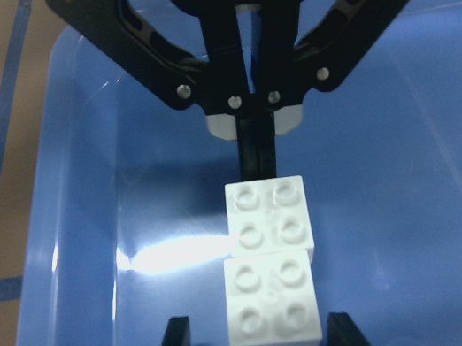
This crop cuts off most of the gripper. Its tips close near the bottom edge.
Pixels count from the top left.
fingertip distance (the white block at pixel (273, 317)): 0.023 metres
